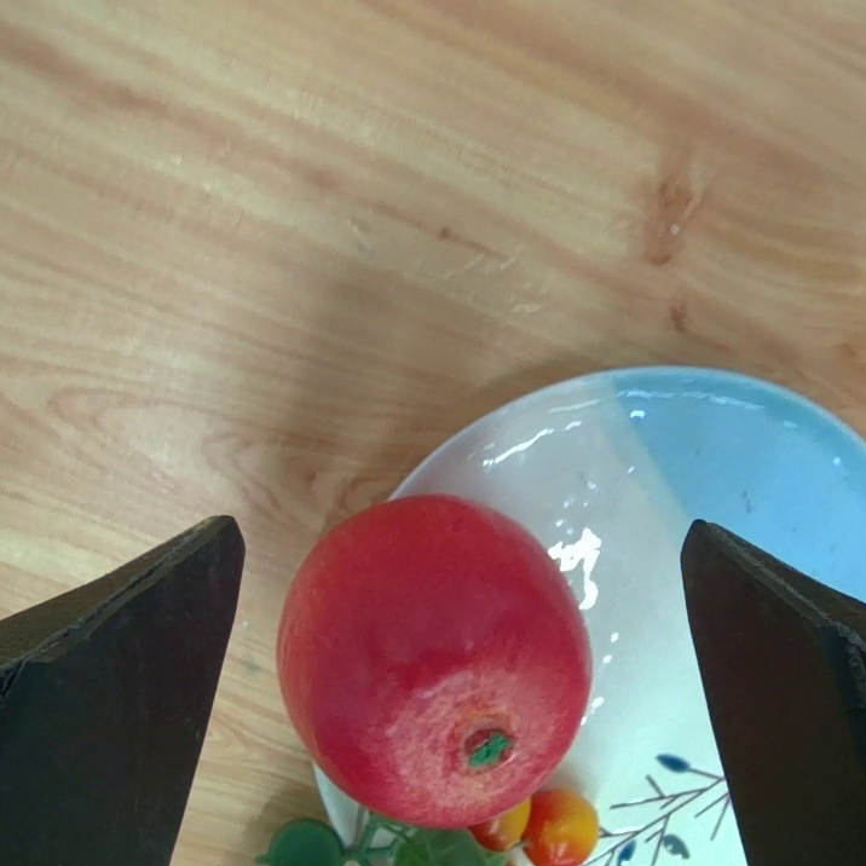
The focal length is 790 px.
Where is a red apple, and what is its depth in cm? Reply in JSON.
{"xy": [431, 636], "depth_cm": 16.7}
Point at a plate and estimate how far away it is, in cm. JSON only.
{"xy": [634, 451], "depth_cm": 24.1}
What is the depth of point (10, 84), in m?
0.205
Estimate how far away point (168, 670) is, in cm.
11.4
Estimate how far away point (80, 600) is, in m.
0.101
